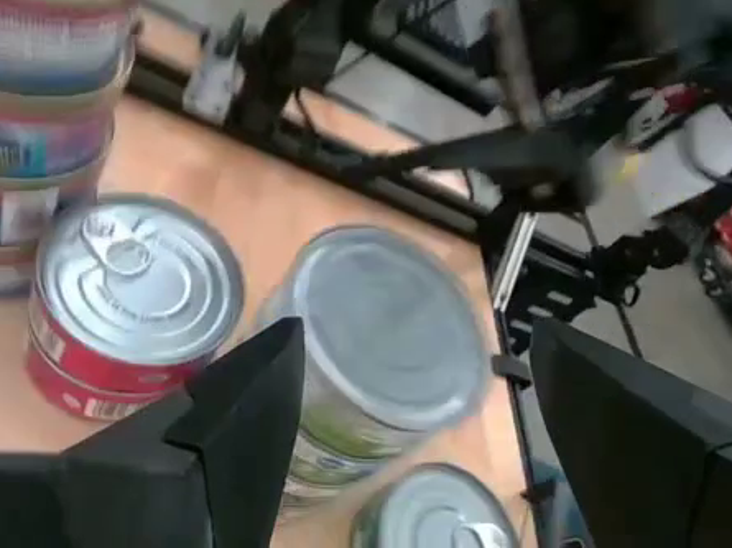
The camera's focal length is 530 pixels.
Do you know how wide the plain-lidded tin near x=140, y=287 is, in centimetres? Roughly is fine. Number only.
8
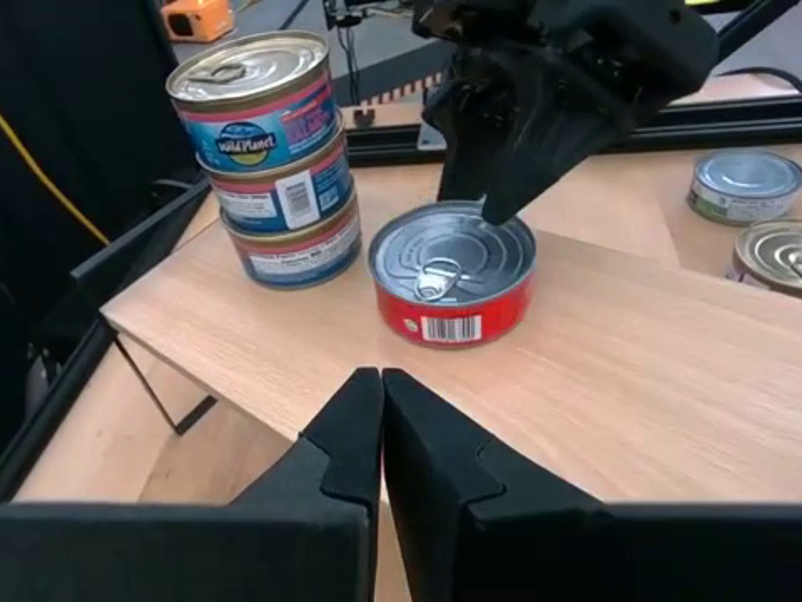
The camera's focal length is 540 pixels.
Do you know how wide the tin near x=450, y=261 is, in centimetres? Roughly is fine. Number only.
8
